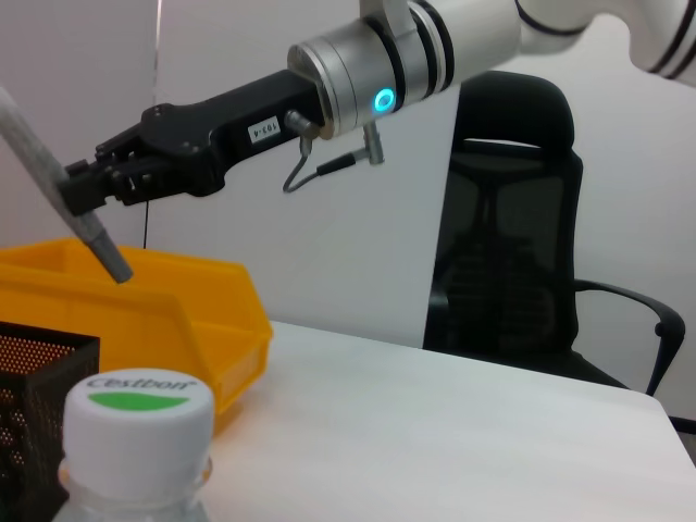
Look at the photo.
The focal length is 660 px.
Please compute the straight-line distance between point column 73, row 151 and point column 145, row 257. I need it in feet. about 0.7 feet
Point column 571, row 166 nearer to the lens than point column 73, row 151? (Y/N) N
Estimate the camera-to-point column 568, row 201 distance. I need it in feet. about 6.0 feet
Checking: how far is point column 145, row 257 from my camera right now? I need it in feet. about 2.0 feet
